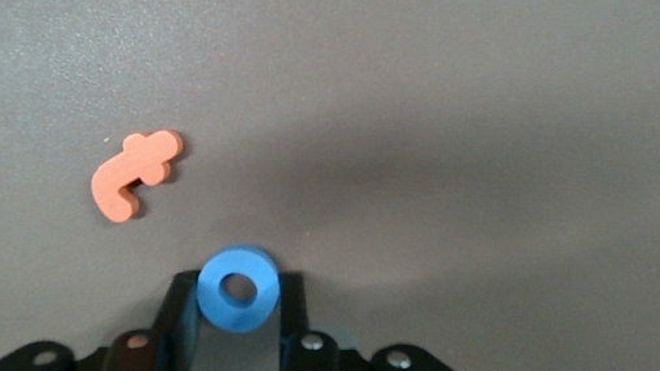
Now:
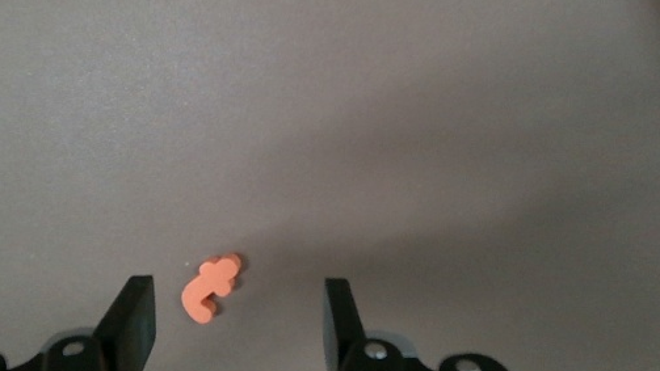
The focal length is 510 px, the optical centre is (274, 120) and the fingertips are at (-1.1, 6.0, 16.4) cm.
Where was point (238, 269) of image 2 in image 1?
[177, 150]
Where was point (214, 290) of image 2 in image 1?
[140, 175]
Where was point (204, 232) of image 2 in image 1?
[136, 96]
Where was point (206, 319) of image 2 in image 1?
[123, 217]
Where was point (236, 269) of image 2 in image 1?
[175, 149]
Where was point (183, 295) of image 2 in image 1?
[94, 178]
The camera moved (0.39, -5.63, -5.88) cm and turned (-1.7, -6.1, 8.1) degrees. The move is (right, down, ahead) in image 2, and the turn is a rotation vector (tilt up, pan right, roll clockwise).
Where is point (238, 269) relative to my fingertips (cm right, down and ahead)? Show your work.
Match in image 1: (177, 150)
Lens distortion: small
Without the rotation = (177, 150) rotated by (1.7, 6.1, -8.1) degrees = (236, 144)
Shift in y = 144 - 269 = -125 px
Pixels from centre = 144 - 120 = 24 px
Depth = (focal length * move down - pixels from centre * move ahead) / shift = (510 * (-5.63) - 24 * (-5.88)) / (-125) = (-2871.3 - (-141.12)) / (-125) = -2730.18 / (-125) = 21.8 cm
Right of the camera = (x - centre x) * depth / focal length = (238 - 274) * 21.8 / 510 = -1.5 cm
Down from the camera = (y - centre y) * depth / focal length = (269 - 120) * 21.8 / 510 = 6.4 cm
From the fingertips = (right, down, depth) - fingertips = (-1.5, 6.4, 21.8) - (-1.1, 6.0, 16.4) = (-0.4, 0.4, 5.4) cm
Between the fingers? no
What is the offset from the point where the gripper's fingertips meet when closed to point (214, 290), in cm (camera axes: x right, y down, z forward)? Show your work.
Match in image 1: (140, 175)
Lens distortion: small
Without the rotation = (140, 175) rotated by (1.7, 6.1, -8.1) degrees = (205, 173)
Shift in y = 173 - 290 = -117 px
Pixels from centre = 173 - 120 = 53 px
Depth = (focal length * move down - pixels from centre * move ahead) / shift = (510 * (-5.63) - 53 * (-5.88)) / (-117) = (-2871.3 - (-311.64)) / (-117) = -2559.66 / (-117) = 21.9 cm
Right of the camera = (x - centre x) * depth / focal length = (214 - 274) * 21.9 / 510 = -2.6 cm
Down from the camera = (y - centre y) * depth / focal length = (290 - 120) * 21.9 / 510 = 7.3 cm
From the fingertips = (right, down, depth) - fingertips = (-2.6, 7.3, 21.9) - (-1.1, 6.0, 16.4) = (-1.5, 1.3, 5.5) cm
Between the fingers? no
